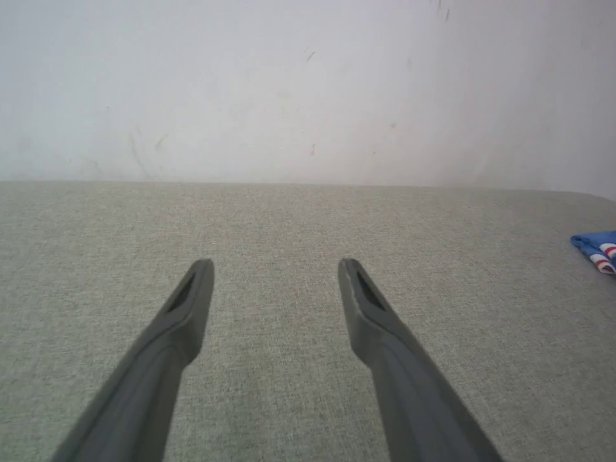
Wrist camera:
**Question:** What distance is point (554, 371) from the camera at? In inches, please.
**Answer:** 7.9 inches

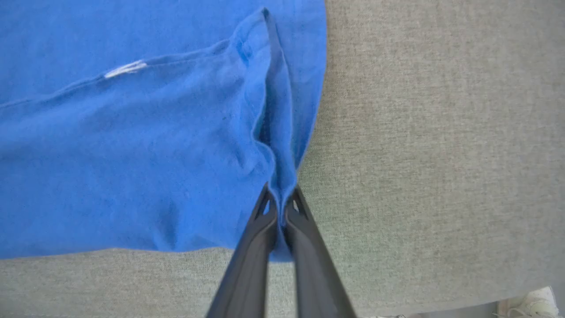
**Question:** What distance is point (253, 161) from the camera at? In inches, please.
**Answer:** 4.7 inches

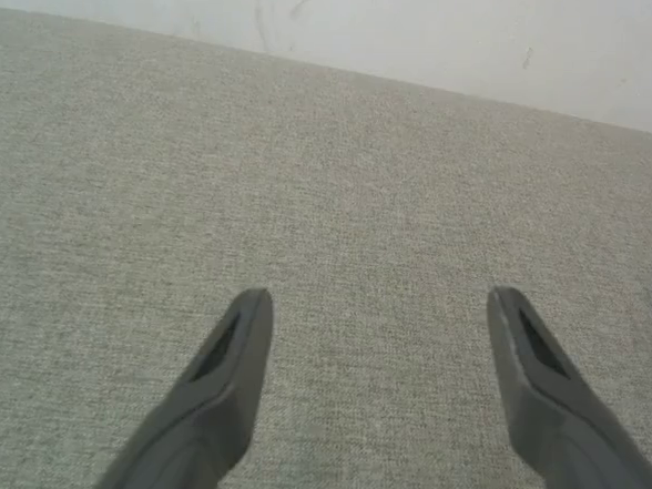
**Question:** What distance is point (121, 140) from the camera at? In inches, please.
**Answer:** 11.1 inches

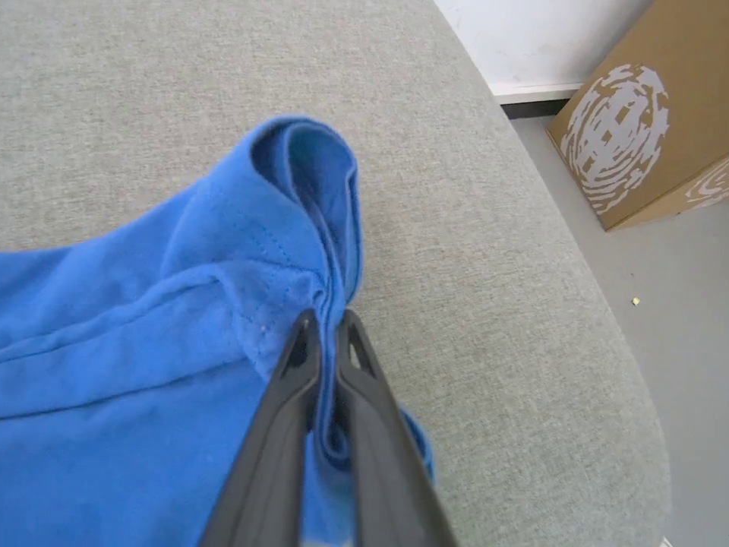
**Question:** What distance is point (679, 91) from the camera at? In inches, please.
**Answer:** 21.4 inches

